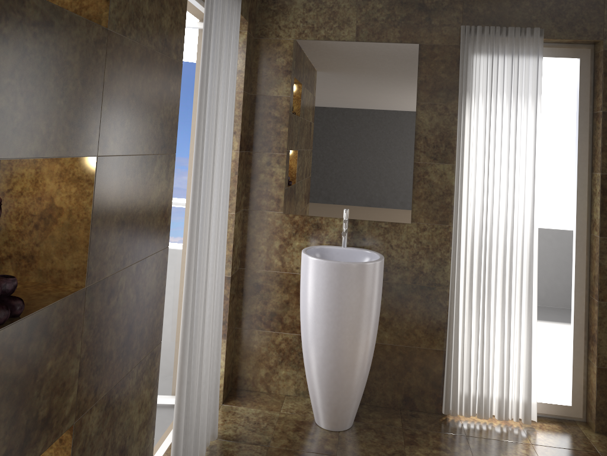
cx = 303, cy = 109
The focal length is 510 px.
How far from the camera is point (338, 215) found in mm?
3085

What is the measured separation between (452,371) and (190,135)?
79.1 inches

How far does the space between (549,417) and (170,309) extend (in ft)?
7.49

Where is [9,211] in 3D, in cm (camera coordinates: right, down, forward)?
(-82, 29, 144)

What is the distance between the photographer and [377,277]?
271 cm

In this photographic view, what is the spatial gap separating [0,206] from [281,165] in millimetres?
2074

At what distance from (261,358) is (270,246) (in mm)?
670

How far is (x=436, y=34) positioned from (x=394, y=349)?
188 centimetres

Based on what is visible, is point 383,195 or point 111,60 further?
point 383,195

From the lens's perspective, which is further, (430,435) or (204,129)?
(430,435)

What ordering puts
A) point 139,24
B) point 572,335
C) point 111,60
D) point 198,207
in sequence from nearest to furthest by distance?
point 111,60 < point 139,24 < point 198,207 < point 572,335

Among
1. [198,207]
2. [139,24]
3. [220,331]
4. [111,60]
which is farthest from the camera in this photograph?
[220,331]

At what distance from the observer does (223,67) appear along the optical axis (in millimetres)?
2480

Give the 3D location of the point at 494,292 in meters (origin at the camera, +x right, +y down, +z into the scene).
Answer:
(1.09, 1.04, 2.92)

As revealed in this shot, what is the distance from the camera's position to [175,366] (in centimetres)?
290

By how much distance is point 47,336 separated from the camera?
1235 mm

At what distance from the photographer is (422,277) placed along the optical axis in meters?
3.01

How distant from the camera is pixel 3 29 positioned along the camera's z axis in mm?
1037

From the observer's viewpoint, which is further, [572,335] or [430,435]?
[572,335]

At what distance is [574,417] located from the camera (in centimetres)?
295

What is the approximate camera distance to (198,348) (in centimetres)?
224

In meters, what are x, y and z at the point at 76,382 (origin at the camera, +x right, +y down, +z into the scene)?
(-0.61, 0.73, 1.37)

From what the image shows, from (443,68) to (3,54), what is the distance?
251cm
